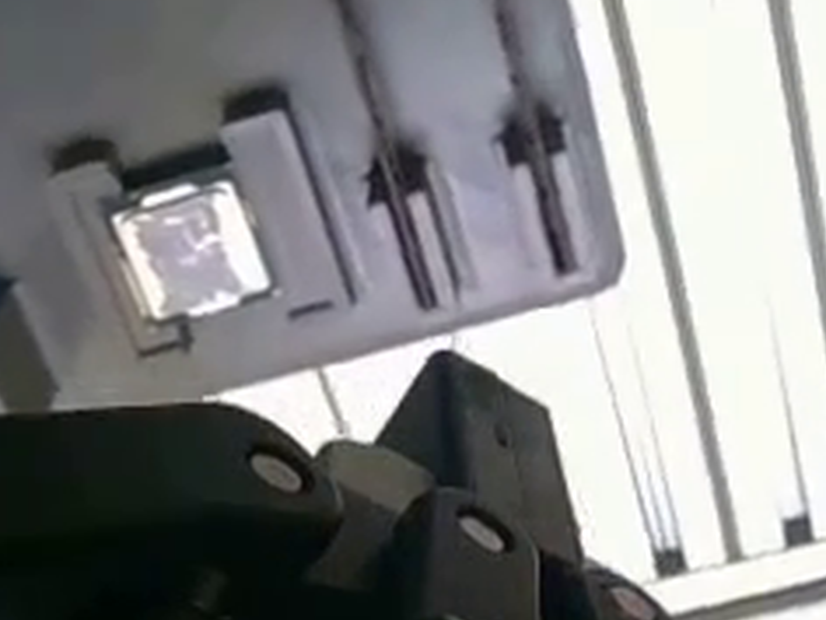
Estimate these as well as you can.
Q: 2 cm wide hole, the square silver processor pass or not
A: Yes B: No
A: B
